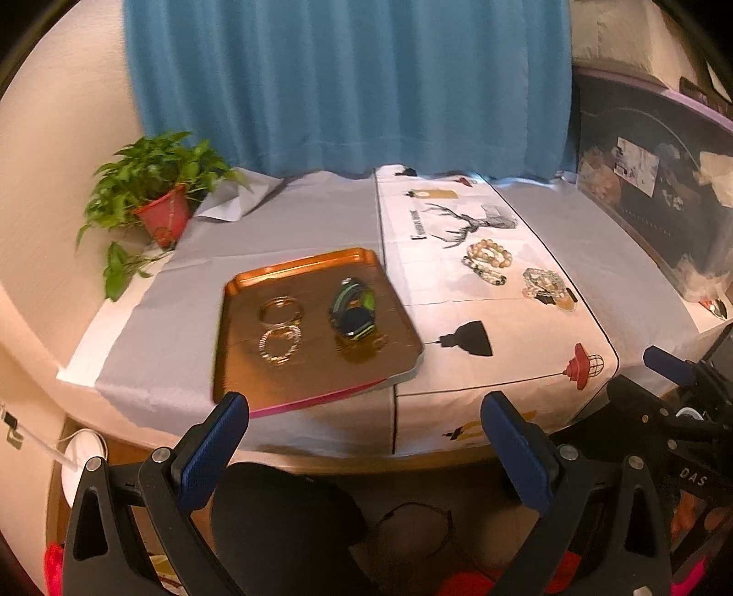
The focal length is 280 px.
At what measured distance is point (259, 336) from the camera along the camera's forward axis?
35.8 centimetres

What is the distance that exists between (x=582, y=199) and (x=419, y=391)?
0.80 metres

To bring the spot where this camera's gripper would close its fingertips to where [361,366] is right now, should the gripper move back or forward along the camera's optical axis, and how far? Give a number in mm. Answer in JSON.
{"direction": "forward", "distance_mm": 183}

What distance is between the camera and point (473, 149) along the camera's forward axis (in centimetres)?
63.4

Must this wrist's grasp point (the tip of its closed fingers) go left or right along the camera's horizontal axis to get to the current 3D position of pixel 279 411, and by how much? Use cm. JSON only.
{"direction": "left", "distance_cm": 9.0}

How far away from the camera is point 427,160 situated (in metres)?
0.67

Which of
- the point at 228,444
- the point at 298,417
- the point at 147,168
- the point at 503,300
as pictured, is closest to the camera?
the point at 228,444

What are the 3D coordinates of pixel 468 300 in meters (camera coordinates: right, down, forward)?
(0.144, -0.015, 0.373)

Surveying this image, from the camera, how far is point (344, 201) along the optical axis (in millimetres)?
633

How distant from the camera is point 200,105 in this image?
0.52 m

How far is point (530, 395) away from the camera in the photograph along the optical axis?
10.89 inches

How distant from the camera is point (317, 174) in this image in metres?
0.76

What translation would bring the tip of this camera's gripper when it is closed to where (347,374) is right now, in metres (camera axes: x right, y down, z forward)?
(-0.019, 0.036, 0.178)

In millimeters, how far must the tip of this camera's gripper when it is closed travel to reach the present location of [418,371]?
185

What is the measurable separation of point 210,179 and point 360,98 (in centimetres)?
41.3

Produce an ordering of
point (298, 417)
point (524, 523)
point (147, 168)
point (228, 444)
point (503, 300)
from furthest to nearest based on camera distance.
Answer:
point (524, 523) > point (147, 168) > point (503, 300) > point (298, 417) > point (228, 444)

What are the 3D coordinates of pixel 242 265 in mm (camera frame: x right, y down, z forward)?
(-226, -85, 486)

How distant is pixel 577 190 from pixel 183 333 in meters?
1.08

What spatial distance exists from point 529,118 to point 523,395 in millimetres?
744

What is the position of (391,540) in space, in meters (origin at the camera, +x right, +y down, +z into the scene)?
(0.066, 0.572, 0.533)

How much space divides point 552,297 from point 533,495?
15.49 inches

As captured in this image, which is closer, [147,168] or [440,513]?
[147,168]

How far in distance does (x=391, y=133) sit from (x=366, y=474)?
3.058ft

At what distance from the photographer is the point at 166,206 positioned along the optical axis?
501 millimetres

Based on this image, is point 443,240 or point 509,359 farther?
point 443,240

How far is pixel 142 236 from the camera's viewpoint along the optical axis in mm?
604

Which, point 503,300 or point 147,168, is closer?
point 503,300
